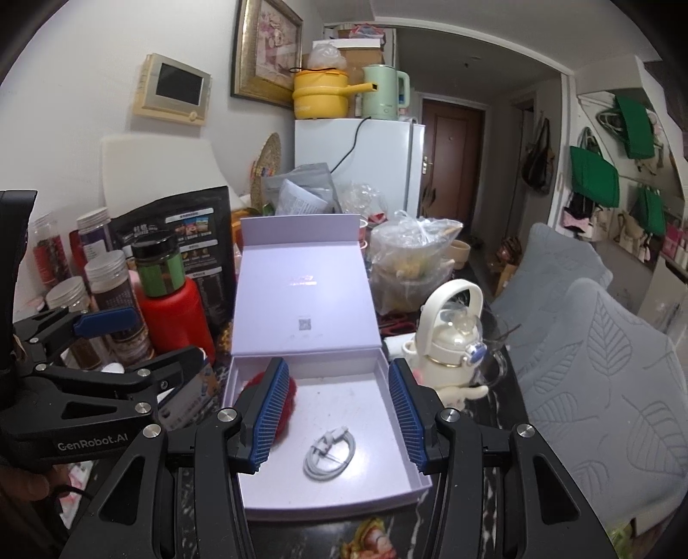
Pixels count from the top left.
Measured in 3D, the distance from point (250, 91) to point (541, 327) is 1.11 meters.
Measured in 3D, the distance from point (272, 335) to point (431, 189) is 3.72 meters.
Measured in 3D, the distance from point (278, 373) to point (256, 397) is 0.02 meters.
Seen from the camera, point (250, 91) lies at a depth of 0.62 meters.
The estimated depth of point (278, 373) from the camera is 0.10 meters.
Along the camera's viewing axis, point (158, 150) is 0.42 meters out.
